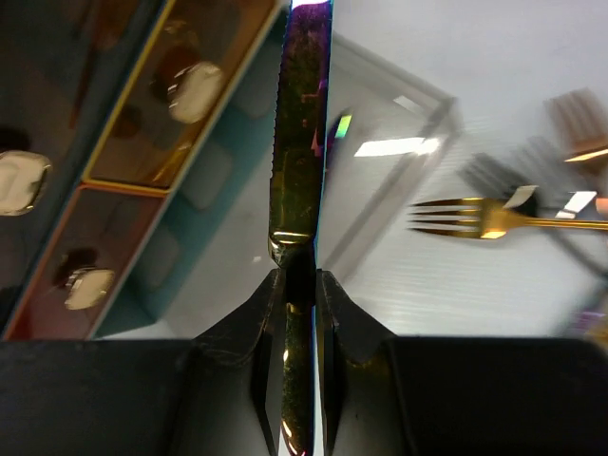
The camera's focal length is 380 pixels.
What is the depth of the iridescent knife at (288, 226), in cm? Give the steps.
Physical size ~ 1.6 cm
Edge pixels: (269, 226), (316, 228)
Size in the image = sqrt((316 - 269)**2 + (228 - 226)**2) = 47 px
Depth = focal length * physical size / size in the image = 380 * 1.6 / 47 = 12.9 cm
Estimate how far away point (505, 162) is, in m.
0.259
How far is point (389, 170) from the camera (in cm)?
29.8
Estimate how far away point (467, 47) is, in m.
0.275
